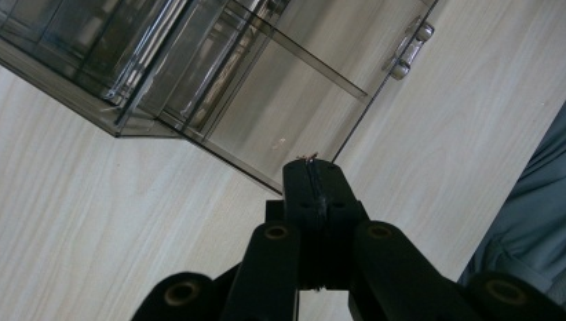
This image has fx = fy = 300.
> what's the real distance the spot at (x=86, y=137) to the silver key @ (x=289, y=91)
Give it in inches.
not in frame
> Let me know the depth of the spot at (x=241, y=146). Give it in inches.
8.6
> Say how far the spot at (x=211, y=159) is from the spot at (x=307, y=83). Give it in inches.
3.5
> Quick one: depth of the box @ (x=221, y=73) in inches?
8.4
